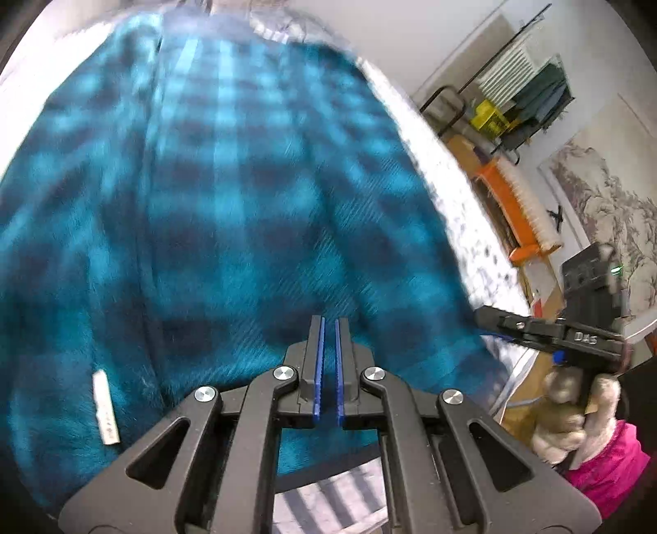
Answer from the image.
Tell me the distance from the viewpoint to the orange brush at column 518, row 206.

137 centimeters

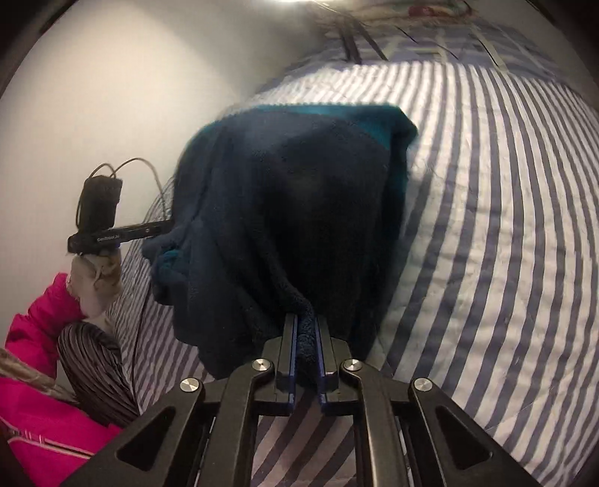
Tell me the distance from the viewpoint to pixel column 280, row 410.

6 centimeters

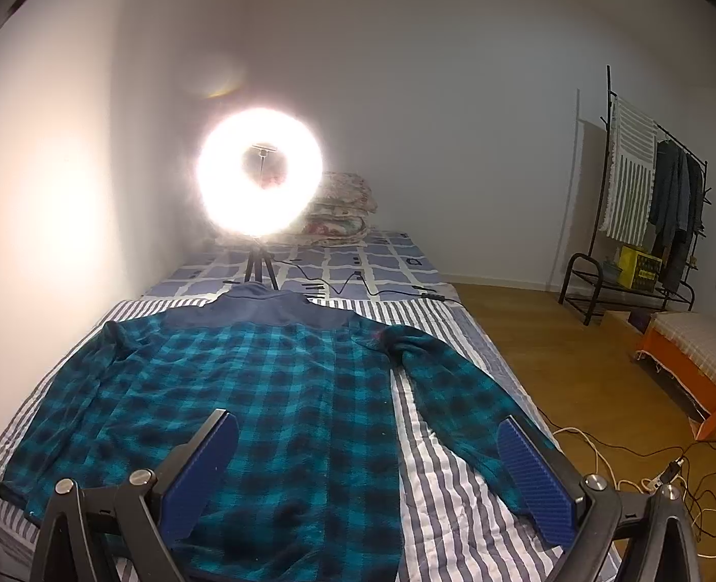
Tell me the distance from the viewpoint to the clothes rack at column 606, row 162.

148 centimeters

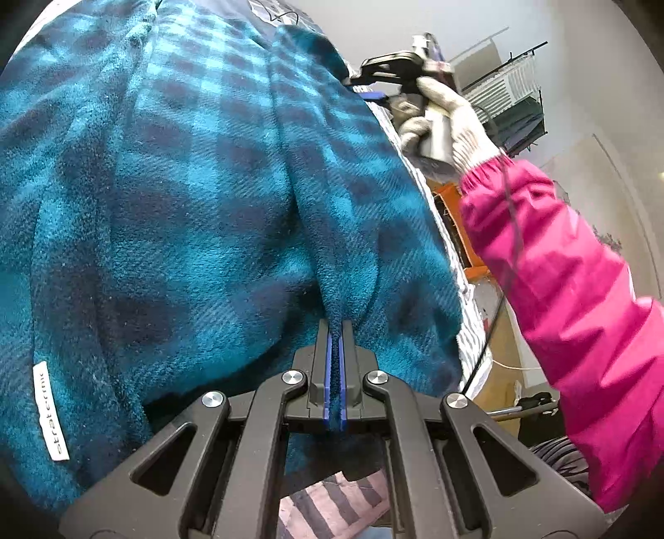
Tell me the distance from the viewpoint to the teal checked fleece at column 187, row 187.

11 centimeters

